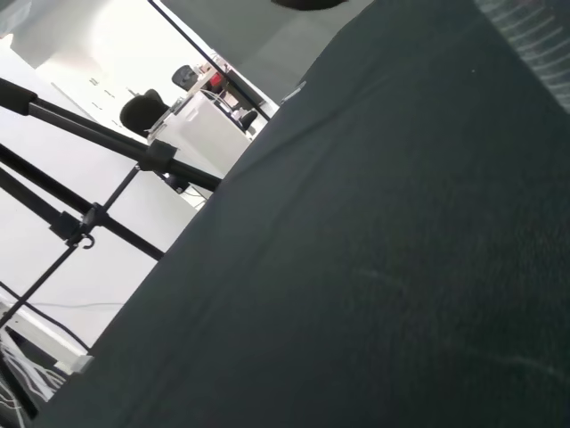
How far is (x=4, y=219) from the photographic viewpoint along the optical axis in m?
2.148

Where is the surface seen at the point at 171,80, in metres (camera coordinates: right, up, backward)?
(-1.663, 1.925, -7.829)

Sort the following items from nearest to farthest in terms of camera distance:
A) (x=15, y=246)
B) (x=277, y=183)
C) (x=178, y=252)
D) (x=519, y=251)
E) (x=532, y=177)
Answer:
(x=519, y=251), (x=532, y=177), (x=277, y=183), (x=178, y=252), (x=15, y=246)

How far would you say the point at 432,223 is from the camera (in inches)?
9.15

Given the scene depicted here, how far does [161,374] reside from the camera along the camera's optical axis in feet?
1.136

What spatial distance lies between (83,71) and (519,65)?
27.325ft

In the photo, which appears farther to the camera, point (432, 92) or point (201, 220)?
point (201, 220)

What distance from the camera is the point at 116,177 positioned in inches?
95.86

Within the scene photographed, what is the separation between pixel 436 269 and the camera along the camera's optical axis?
206 mm

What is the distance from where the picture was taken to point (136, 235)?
1023mm

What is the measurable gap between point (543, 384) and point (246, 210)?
36.1cm

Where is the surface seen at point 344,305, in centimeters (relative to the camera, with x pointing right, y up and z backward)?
(2.5, -4.0, -23.8)

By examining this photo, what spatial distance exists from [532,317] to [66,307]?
7.469 ft

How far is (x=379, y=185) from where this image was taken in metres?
0.303

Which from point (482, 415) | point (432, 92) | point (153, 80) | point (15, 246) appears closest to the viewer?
point (482, 415)

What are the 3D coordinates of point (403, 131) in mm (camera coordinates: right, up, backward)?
(71, 52, -337)

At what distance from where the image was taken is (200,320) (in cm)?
36.3

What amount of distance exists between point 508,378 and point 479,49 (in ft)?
0.820

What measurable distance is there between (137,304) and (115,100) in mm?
7906

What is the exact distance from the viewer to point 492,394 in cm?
14.7

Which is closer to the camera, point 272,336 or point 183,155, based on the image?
point 272,336

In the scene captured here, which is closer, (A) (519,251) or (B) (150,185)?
(A) (519,251)

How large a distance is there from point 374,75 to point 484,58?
0.172 metres
